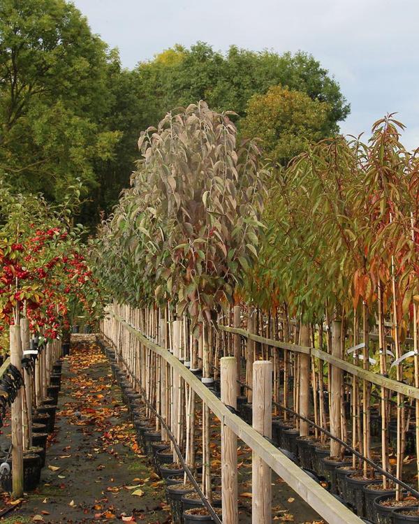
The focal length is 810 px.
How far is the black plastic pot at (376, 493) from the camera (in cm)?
570.7
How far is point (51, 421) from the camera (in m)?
10.09
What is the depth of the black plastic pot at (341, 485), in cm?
634.8
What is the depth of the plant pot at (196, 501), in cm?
554.3
